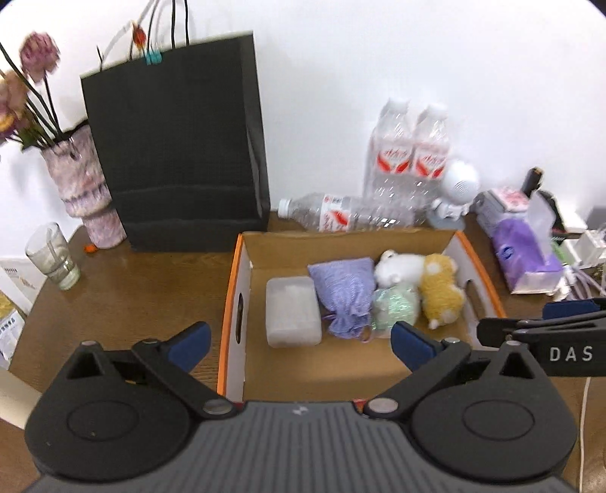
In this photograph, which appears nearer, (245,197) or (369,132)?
(245,197)

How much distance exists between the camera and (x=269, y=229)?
0.50 meters

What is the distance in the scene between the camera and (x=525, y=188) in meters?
0.48

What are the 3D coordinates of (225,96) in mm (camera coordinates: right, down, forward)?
(-89, -185, 287)

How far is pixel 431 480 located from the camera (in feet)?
0.11

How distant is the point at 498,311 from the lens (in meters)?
0.29

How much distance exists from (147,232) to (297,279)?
276 mm

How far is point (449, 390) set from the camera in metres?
0.06

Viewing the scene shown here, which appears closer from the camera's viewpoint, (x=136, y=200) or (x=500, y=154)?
(x=136, y=200)

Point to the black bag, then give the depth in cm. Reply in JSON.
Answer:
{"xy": [178, 151], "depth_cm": 33.9}

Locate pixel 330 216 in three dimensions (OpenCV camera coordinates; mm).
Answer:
(45, -60, 443)

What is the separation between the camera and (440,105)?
1.198 ft

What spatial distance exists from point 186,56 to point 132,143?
14.8 cm

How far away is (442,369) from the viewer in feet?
0.24

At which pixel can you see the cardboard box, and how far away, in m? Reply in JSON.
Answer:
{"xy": [233, 288], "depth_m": 0.317}

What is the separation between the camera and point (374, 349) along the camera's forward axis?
334 mm

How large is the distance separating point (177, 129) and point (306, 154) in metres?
0.23

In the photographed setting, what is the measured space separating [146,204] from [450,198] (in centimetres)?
51.9

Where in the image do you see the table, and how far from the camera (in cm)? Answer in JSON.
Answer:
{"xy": [132, 280], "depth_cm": 41.7}

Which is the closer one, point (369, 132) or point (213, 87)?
point (213, 87)
